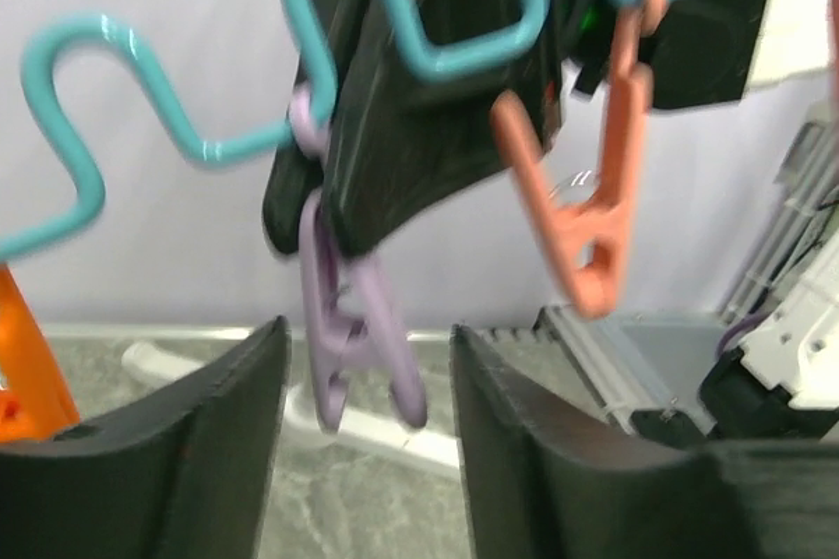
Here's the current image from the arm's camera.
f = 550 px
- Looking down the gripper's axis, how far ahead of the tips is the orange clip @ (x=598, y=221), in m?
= 0.027
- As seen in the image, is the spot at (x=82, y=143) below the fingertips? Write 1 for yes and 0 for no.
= 0
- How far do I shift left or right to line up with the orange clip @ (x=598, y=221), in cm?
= right: 6.4
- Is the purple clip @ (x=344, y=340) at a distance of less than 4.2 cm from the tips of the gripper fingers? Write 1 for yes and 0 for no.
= 1
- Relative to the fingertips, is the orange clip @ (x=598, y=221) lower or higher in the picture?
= higher
